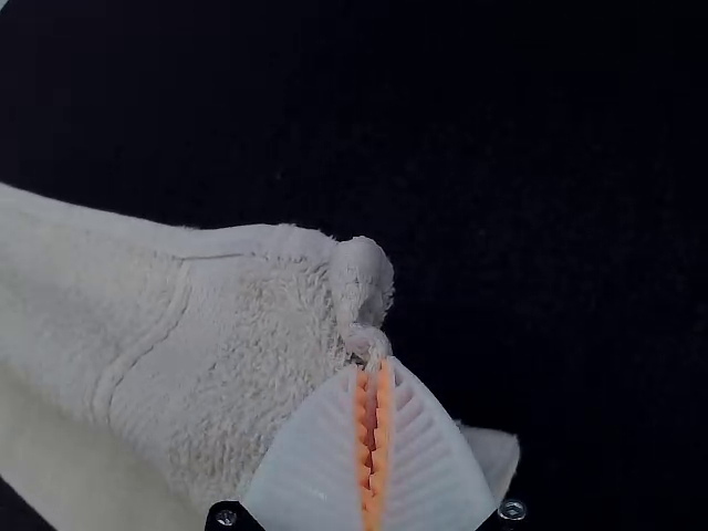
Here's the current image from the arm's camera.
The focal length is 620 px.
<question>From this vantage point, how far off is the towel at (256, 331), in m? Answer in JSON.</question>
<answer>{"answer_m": 0.162}</answer>
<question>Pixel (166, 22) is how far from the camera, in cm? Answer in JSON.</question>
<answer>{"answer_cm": 35.0}</answer>
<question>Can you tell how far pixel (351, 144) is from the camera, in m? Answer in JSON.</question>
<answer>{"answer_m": 0.254}</answer>
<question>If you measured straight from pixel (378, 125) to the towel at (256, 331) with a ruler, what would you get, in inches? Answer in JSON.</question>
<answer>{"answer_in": 4.9}</answer>
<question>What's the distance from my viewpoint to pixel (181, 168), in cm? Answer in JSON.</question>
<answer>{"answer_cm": 28.5}</answer>
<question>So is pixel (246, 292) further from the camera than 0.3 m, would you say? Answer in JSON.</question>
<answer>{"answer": false}</answer>
